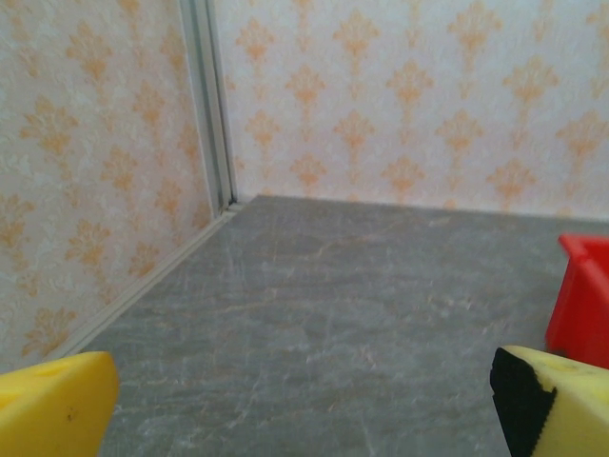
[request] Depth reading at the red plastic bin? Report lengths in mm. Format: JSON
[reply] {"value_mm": 251}
